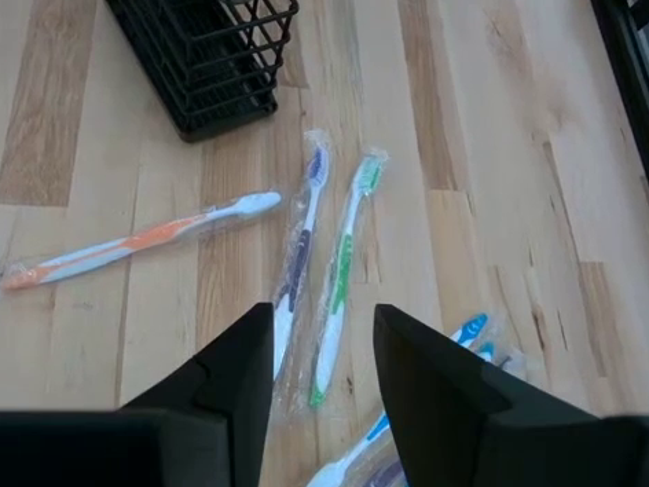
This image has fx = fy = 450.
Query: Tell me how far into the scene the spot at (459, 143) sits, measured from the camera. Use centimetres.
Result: About 39.1 cm from the camera.
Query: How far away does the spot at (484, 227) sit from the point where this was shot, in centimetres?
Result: Roughly 37.0 cm from the viewpoint.
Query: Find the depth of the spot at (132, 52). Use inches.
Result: 13.1 in or so.
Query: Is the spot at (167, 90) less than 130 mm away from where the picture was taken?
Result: no
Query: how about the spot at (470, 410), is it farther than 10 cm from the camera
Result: no
